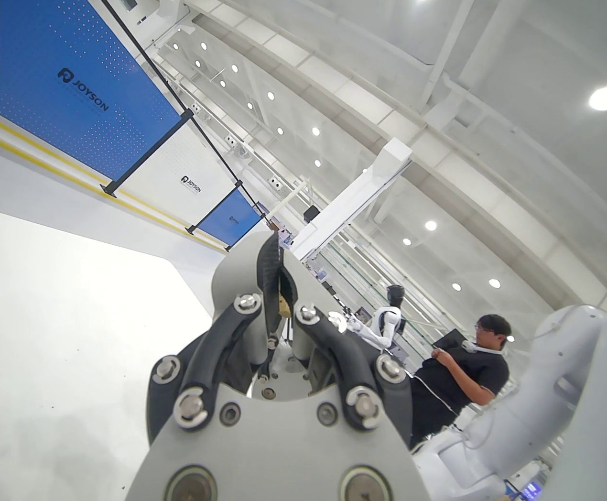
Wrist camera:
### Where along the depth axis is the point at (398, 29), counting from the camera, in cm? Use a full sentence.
The range from the camera to the point at (398, 29) is 475.6cm.

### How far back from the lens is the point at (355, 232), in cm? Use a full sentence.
The distance between the lens and the point at (355, 232) is 807.7cm.

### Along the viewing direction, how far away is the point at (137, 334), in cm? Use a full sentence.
In this image, the depth of the point at (137, 334) is roughly 37.8cm.

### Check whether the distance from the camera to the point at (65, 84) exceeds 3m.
No.

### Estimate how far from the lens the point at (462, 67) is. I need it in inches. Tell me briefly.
The point at (462, 67) is at a depth of 182.8in.

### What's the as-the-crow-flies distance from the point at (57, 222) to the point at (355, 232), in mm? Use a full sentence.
In the real scene, the point at (57, 222) and the point at (355, 232) are separated by 7618mm, point to point.

